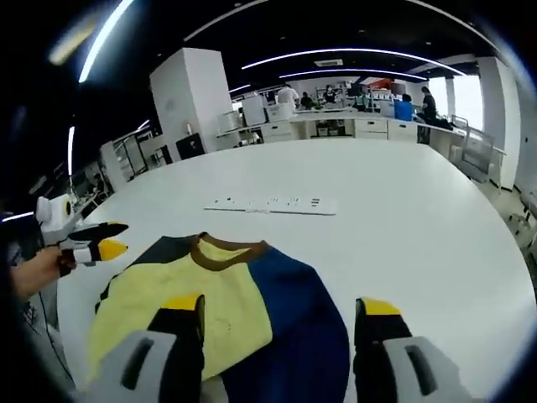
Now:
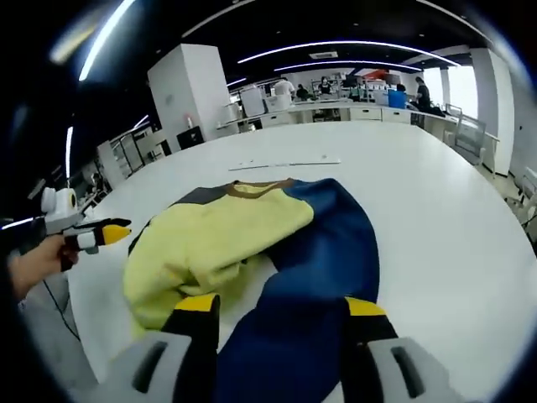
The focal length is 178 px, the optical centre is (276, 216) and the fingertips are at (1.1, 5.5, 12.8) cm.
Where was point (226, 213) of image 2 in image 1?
[184, 286]
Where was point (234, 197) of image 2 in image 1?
[195, 263]
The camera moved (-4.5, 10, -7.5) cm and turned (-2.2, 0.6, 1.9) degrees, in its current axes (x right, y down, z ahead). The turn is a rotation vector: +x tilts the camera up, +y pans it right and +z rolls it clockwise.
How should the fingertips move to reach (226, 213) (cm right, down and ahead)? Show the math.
Same point in image 1: (184, 286)
Lens distortion: too large to triangulate
Depth by eye ≈ 27.2 cm
Right of the camera ≈ -7.9 cm
Down from the camera ≈ -0.5 cm
From the fingertips = (right, down, depth) − fingertips = (-7.9, -0.5, 27.2) − (1.1, 5.5, 12.8) = (-9.0, -6.0, 14.4) cm
Is that point where the fingertips would close? no
